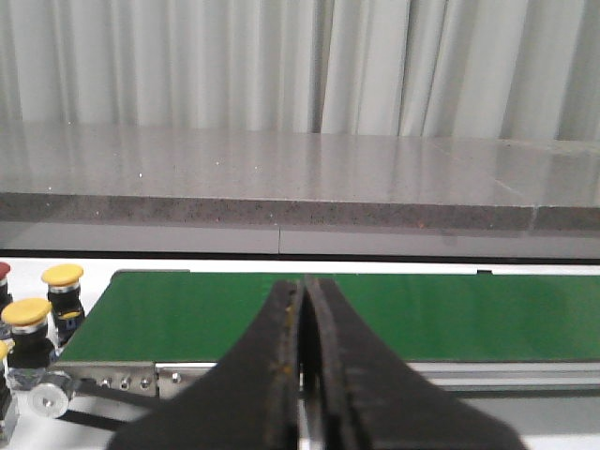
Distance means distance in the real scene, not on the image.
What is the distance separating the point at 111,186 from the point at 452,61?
36.18 inches

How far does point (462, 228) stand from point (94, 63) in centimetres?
93.5

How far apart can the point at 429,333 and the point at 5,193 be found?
22.89 inches

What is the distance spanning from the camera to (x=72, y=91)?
113.4cm

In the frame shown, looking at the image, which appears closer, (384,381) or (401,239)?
(384,381)

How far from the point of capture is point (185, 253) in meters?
0.684

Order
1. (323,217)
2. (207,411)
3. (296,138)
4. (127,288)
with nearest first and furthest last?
(207,411) < (127,288) < (323,217) < (296,138)

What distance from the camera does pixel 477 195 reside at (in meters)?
0.713

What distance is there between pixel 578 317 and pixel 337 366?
1.442 ft

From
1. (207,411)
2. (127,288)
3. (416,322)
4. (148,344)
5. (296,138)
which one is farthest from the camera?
(296,138)

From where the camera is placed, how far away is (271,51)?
3.821ft

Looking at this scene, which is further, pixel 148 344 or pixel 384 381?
pixel 148 344

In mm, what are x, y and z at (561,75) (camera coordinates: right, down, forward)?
(698, -345, 1243)

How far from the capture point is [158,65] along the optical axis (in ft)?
3.714

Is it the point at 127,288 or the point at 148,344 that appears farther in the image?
the point at 127,288

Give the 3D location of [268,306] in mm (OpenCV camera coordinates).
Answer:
(-7, 23, 102)

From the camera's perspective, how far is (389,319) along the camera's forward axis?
41.8cm

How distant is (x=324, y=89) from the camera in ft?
4.007

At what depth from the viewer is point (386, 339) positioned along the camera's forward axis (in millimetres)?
386

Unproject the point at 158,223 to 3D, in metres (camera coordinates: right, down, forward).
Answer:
(-0.204, 0.028, 0.662)

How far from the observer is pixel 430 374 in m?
0.362

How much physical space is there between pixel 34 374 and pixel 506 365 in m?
0.399

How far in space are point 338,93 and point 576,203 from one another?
67.9cm
